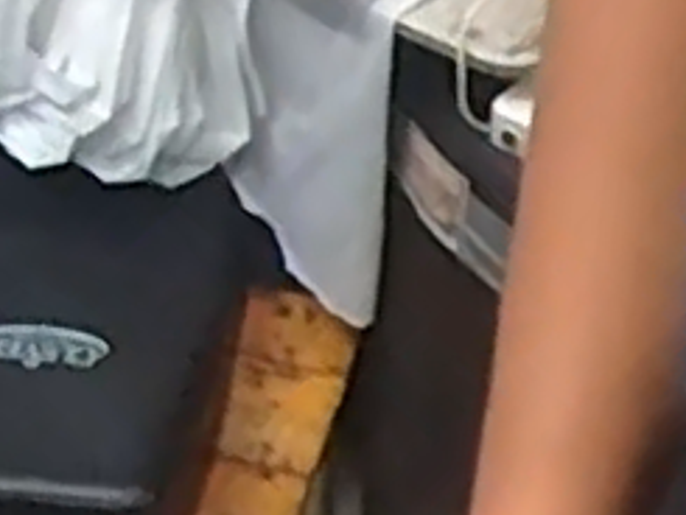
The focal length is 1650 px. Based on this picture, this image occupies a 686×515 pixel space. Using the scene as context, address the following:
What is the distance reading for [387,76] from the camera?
972mm

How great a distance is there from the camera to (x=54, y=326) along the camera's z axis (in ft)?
3.390

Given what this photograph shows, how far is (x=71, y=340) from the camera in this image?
1.026 metres

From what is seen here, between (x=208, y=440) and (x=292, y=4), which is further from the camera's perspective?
(x=208, y=440)

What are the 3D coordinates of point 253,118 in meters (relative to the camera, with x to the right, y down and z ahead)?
(-0.058, -0.090, 1.062)

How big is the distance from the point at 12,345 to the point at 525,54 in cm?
36.5

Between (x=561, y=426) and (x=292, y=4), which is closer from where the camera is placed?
(x=561, y=426)

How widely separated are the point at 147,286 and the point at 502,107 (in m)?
0.272

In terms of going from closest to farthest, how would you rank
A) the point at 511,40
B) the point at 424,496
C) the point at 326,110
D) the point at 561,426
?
the point at 561,426 < the point at 511,40 < the point at 326,110 < the point at 424,496

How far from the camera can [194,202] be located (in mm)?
1111

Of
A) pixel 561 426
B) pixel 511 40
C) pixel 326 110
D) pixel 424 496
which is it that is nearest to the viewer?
pixel 561 426

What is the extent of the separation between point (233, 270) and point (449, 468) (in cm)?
19.5

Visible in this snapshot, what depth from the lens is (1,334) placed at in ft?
3.372

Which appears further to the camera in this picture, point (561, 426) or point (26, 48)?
point (26, 48)

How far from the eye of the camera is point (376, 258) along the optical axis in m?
1.051

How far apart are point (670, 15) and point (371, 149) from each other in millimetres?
607

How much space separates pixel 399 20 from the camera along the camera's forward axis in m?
0.944

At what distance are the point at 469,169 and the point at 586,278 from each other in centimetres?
56.1

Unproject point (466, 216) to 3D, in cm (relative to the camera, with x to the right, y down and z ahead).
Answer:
(7.3, -2.4, 97.5)

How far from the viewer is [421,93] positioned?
959 mm

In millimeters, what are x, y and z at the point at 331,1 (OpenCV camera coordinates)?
(-7, -149, 955)

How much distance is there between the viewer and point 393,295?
1057 mm

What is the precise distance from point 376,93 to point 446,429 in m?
0.228
